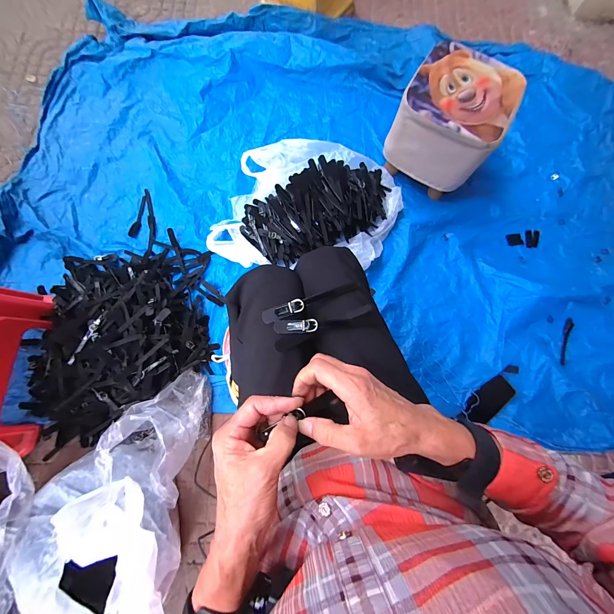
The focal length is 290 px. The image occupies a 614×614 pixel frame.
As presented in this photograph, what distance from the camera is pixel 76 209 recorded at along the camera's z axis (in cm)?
89.4

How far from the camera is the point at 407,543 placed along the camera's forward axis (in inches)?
8.32

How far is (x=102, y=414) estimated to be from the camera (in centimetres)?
72.3

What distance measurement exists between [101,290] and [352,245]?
26.50 inches

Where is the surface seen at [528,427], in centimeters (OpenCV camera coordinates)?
(59.8, 32.5, 78.5)

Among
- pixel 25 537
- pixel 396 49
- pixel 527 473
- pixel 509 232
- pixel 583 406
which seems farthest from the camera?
pixel 396 49

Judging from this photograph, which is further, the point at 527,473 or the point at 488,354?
the point at 488,354

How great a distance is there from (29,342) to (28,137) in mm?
696

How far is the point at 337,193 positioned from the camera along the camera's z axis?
77.3 cm

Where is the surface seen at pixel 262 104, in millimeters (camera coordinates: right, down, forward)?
(-153, -703, 1008)

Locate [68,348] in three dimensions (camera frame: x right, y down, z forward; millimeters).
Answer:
(-582, 102, 709)

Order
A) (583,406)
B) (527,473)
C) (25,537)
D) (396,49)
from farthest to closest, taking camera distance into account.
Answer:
1. (396,49)
2. (583,406)
3. (25,537)
4. (527,473)

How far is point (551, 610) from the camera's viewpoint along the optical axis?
0.494ft

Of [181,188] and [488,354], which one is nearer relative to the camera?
[488,354]

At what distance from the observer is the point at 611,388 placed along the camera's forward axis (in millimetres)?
816

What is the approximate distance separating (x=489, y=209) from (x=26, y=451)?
4.777 ft

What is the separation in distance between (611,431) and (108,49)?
1.938 m

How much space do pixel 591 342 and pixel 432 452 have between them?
934mm

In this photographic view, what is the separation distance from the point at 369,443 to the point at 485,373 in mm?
697

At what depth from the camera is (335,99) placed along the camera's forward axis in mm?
1027

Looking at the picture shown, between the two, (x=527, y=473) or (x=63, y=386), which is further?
(x=63, y=386)

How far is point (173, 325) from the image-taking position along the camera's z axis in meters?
0.749

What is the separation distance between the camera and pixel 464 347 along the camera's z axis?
82.0 cm
